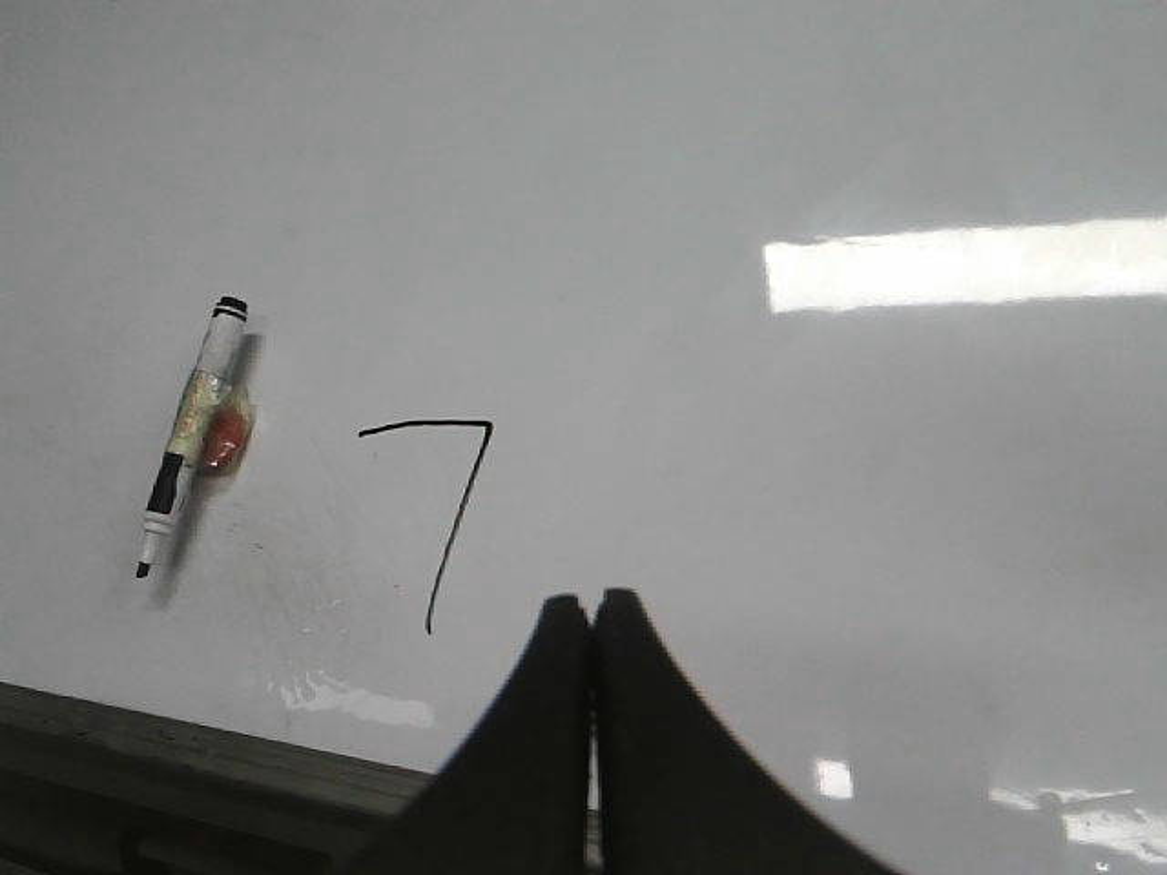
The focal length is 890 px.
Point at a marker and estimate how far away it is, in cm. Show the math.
Location: (208, 383)
Endpoints: (140, 576), (240, 299)
Apparent size = √((240 − 140)² + (576 − 299)²) = 294 px
True size ≈ 13.7 cm
Distance from the camera = focal length × true size / apparent size = 890 × 13.7 / 294 = 41.5 cm
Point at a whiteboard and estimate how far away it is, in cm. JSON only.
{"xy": [881, 520], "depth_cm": 32.2}
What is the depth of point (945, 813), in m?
0.287
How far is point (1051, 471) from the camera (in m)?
0.308
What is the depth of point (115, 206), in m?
0.533
